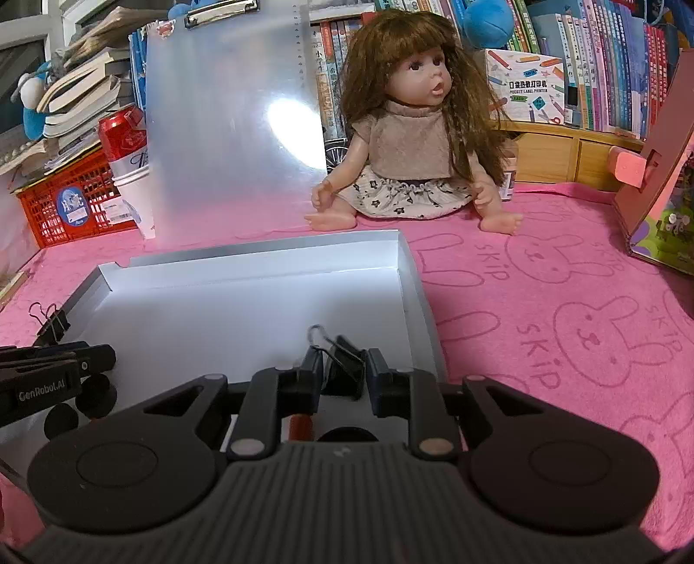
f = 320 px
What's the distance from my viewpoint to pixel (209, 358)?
7.7 inches
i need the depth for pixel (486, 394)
3.0 inches
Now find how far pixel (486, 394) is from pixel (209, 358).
6.9 inches
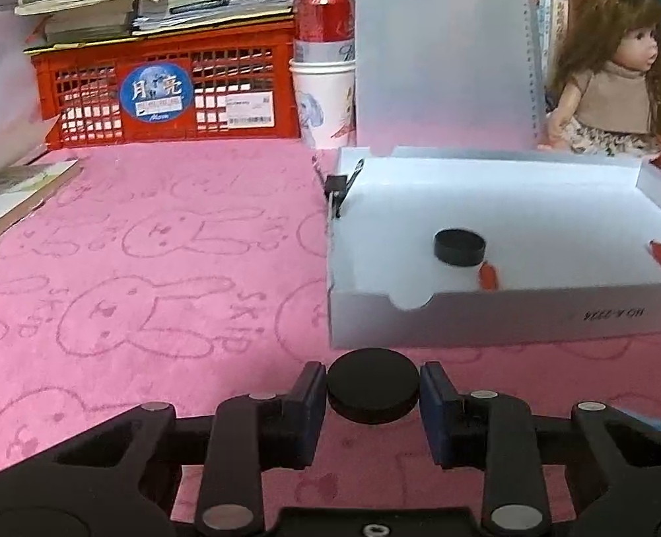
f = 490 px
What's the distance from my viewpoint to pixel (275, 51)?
21.2 inches
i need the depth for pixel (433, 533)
2.3 inches
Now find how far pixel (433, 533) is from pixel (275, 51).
22.3 inches
